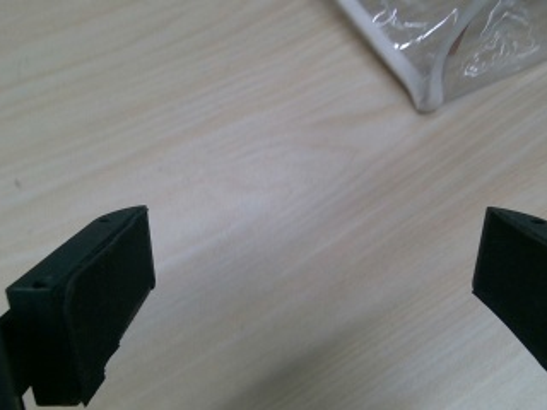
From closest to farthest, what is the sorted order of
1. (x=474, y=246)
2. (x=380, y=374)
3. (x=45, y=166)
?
(x=380, y=374) → (x=474, y=246) → (x=45, y=166)

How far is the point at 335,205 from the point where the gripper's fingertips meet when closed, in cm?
6.5

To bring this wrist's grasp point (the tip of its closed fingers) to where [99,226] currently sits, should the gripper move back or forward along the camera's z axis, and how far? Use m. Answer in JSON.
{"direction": "back", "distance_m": 0.034}

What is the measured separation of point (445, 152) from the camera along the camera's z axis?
0.186 m

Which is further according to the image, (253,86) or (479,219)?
(253,86)

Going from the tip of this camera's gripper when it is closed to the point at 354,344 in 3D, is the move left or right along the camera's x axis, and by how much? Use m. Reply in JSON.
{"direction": "right", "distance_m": 0.021}

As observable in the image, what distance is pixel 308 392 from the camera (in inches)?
5.65

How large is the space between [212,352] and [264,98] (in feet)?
0.432

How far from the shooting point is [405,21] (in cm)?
22.6

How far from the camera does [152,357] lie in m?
0.151

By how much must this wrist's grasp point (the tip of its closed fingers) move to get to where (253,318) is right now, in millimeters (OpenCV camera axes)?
(-20, 40, 42)

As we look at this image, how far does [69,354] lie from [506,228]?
0.085m

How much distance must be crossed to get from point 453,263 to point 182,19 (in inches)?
8.30

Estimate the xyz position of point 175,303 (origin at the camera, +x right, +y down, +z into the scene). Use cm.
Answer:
(-4.2, 4.2, 15.9)

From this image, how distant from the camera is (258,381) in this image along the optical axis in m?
0.146

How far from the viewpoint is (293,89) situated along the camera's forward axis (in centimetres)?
20.6

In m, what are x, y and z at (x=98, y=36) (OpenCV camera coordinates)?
(-0.108, -0.104, 0.230)

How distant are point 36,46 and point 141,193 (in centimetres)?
13.0

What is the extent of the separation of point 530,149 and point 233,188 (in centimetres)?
15.2

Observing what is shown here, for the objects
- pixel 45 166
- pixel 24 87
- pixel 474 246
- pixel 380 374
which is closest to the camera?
pixel 380 374

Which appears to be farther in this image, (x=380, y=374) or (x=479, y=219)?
(x=479, y=219)

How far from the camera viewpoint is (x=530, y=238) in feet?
0.224

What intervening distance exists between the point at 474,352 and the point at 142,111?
0.643ft

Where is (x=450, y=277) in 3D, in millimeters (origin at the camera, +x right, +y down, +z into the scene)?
(77, 32, 160)

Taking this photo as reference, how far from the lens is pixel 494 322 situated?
5.95 inches

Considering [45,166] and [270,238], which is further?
[45,166]

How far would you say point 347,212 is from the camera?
0.571 ft
